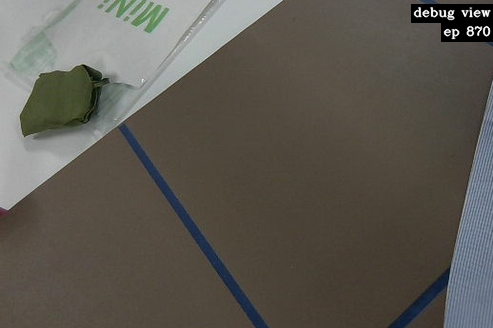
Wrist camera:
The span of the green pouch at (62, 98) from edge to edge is 13 cm.
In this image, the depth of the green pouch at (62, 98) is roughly 71 cm.
